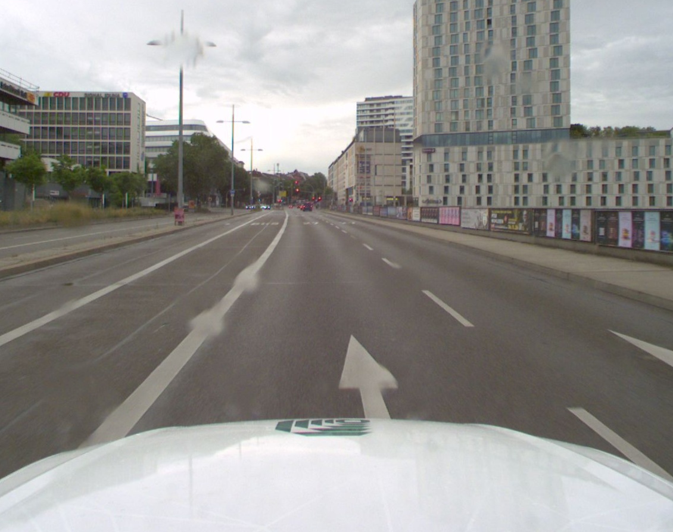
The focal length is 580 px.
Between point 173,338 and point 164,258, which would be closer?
point 173,338

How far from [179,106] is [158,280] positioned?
29043mm

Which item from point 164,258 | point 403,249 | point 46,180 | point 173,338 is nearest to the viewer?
point 173,338

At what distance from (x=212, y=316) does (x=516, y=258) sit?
933 cm

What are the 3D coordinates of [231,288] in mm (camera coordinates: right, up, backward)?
(-1917, -376, -10466)

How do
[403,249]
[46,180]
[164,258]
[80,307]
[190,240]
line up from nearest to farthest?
[80,307] < [164,258] < [403,249] < [190,240] < [46,180]

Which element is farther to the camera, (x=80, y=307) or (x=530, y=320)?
(x=80, y=307)

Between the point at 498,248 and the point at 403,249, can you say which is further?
the point at 403,249

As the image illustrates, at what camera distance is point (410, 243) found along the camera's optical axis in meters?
21.1

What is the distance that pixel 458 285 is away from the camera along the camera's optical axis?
10788mm

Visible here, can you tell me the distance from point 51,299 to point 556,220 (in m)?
14.2

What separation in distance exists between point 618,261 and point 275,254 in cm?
929

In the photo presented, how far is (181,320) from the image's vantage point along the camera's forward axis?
7.73 metres

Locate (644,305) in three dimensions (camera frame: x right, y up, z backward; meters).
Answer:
(4.40, -0.52, -8.60)

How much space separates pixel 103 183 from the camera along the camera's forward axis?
63.1 meters

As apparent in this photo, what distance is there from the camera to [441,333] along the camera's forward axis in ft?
22.8

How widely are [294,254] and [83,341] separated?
11.2 meters

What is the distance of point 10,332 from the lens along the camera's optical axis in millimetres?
7086

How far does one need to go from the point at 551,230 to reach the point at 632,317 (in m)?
10.7

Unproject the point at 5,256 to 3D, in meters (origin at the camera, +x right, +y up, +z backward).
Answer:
(-9.24, 0.29, -15.79)

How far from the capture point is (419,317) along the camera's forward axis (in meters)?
7.74

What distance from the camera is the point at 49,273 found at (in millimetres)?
13155

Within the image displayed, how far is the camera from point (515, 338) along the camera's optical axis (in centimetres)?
665
